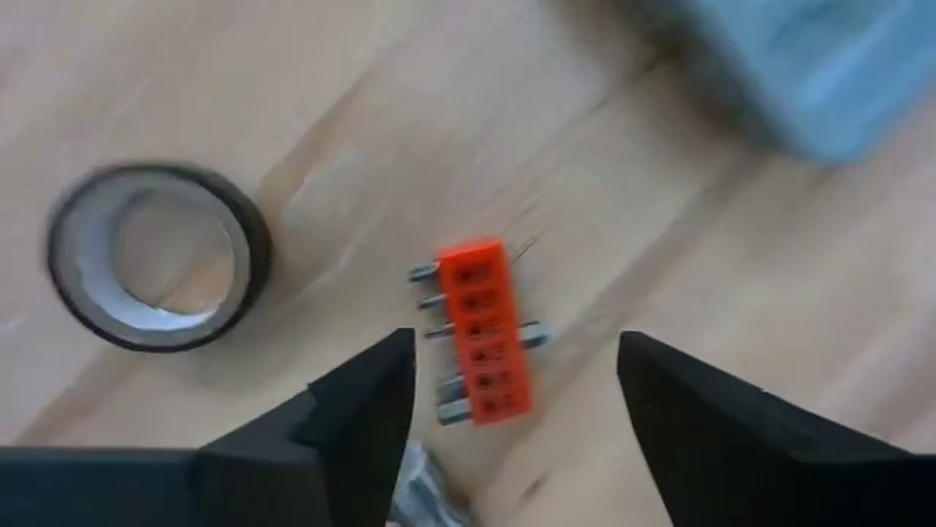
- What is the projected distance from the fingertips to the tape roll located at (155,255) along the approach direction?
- 1.5 cm.
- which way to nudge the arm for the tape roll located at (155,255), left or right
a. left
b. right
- a
